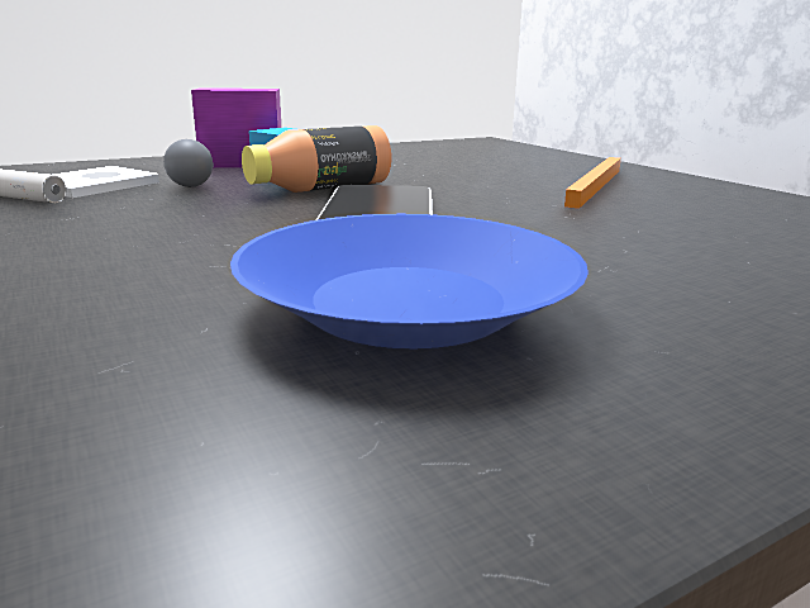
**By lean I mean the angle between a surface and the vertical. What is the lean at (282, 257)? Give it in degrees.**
Around 53°

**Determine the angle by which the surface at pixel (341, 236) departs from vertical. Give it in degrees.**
Around 53°

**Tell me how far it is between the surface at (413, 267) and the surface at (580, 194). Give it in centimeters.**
Around 21 cm

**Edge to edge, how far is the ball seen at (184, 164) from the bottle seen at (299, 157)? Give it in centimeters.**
Around 4 cm

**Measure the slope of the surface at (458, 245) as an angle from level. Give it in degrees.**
Around 37°

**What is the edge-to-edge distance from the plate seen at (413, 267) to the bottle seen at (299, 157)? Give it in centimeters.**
Around 17 cm

